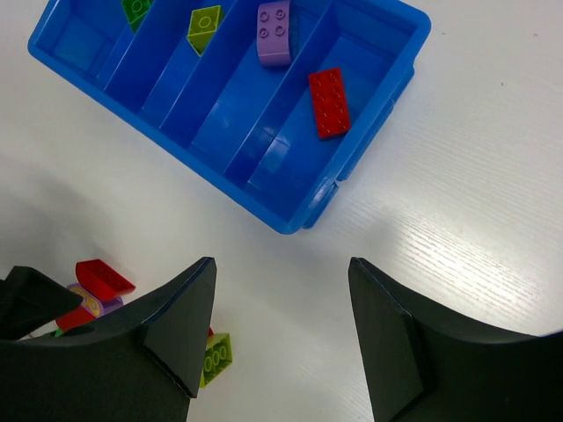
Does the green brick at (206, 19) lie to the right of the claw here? No.
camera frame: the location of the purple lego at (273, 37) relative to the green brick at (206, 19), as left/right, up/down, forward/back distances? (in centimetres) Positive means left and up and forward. -6.7, -2.6, -1.6
